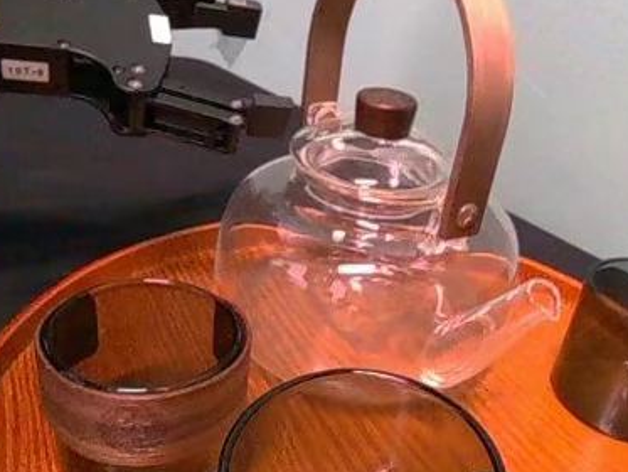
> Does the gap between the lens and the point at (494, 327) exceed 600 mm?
no
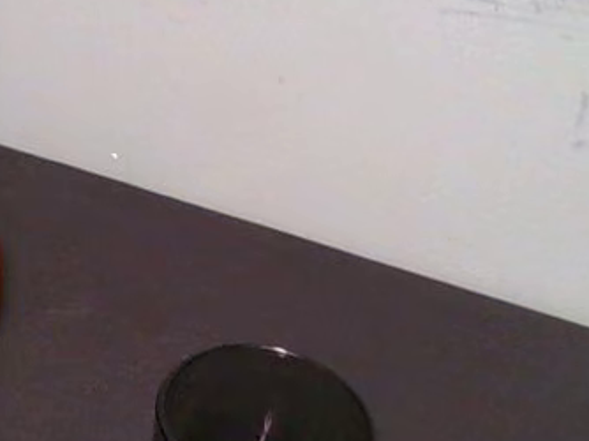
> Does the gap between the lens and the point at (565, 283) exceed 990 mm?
no
